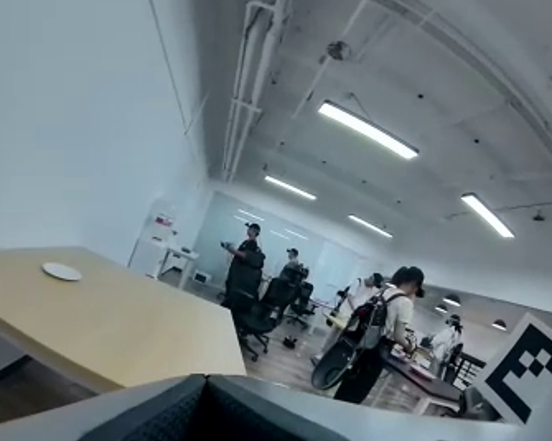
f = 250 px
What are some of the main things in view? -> Tables, office chairs, people, ceiling lights, a backpack, a white disc and a black-and-white marker
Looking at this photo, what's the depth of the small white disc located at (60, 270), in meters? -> 0.65 m
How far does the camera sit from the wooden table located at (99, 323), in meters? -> 0.51 m
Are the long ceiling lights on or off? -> The long ceiling lights are on.
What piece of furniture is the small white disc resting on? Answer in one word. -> Table
